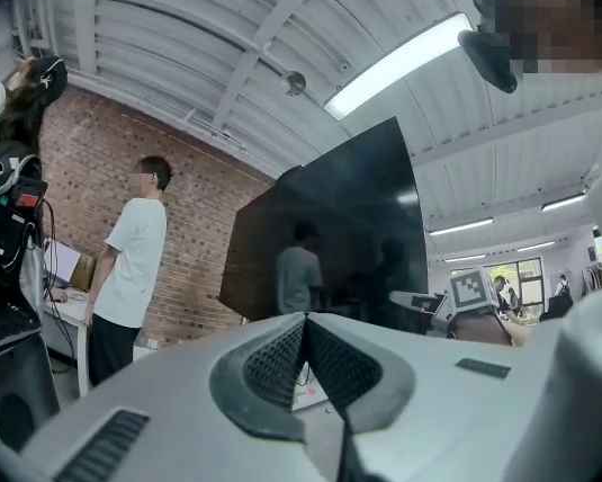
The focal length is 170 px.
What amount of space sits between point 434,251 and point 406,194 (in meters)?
5.452

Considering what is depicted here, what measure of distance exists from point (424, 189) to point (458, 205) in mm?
902

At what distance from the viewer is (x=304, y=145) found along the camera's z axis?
1.967 meters

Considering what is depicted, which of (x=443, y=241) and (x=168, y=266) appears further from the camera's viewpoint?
(x=443, y=241)

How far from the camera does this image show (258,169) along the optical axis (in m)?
2.012

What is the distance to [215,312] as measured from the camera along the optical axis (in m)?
1.480

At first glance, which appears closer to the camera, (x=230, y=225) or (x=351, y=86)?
(x=351, y=86)

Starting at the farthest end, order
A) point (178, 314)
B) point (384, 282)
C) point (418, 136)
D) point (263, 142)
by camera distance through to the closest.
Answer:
point (263, 142)
point (418, 136)
point (178, 314)
point (384, 282)

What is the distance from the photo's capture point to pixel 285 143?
77.68 inches

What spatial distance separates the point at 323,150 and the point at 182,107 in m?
1.875

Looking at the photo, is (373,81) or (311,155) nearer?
(373,81)

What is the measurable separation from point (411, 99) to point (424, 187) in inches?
57.87

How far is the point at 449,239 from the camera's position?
3482mm

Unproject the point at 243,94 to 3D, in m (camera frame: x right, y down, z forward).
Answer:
(-0.601, -1.516, 1.358)

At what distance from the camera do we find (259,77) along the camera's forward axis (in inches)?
46.56

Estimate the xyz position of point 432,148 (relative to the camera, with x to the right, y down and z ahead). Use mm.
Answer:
(1572, -1092, 1549)

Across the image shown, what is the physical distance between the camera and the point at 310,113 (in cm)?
152.1

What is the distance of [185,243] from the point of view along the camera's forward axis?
1405 mm

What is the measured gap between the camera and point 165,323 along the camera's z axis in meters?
1.188

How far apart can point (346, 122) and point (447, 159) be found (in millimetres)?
1244

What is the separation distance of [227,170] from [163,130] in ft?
2.833

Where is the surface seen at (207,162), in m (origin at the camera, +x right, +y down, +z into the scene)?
(-1.026, -0.849, 1.614)

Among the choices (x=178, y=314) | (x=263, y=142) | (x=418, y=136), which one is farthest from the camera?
(x=263, y=142)
